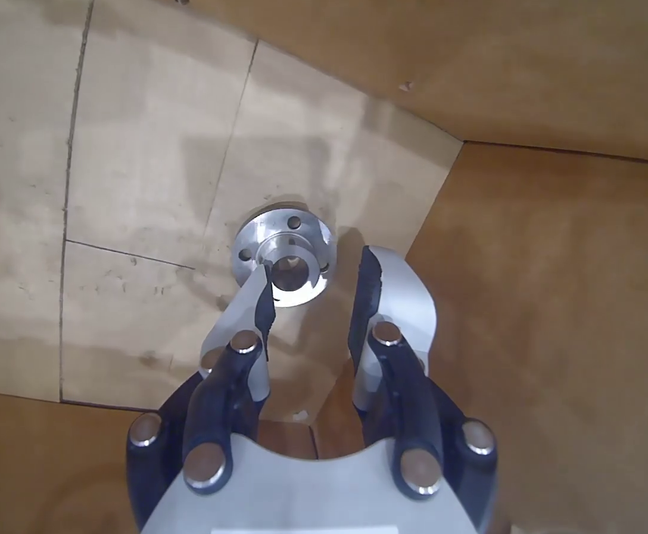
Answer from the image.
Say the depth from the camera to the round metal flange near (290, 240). 14.5 cm
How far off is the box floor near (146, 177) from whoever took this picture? 12.6 cm
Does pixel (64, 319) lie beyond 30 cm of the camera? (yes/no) No
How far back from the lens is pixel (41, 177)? 11.5 cm
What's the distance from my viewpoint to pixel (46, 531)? 11.7 cm
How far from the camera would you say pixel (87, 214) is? 12.6 cm
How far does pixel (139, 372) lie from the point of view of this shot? 16.8 cm
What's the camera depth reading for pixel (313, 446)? 21.1 cm
